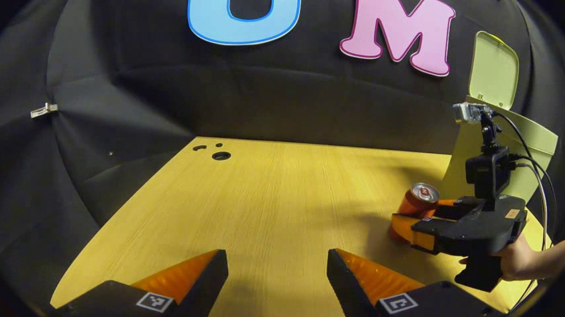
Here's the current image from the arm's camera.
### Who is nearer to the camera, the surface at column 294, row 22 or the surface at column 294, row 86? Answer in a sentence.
Looking at the surface at column 294, row 22 and the surface at column 294, row 86, what sits nearer the lens is the surface at column 294, row 22.

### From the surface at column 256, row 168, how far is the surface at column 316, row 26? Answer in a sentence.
In the real scene, the surface at column 256, row 168 and the surface at column 316, row 26 are separated by 44.0cm, point to point.

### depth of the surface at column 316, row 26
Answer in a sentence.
The range from the camera to the surface at column 316, row 26 is 42.4cm.

